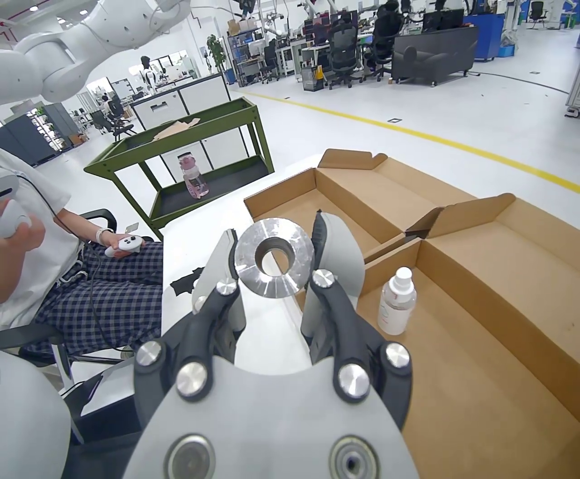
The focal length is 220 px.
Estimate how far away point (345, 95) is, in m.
3.486
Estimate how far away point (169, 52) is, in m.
5.077
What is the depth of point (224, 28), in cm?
514.5
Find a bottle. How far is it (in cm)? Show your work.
Position in the image: (396, 301)
Edges: (380, 298), (415, 304)
Size in pixels = √((415 - 380)² + (304 - 298)²) = 36 px
Real size ≈ 4.0 cm
Depth = focal length × real size / size in pixels = 220 × 4.0 / 36 = 24.4 cm
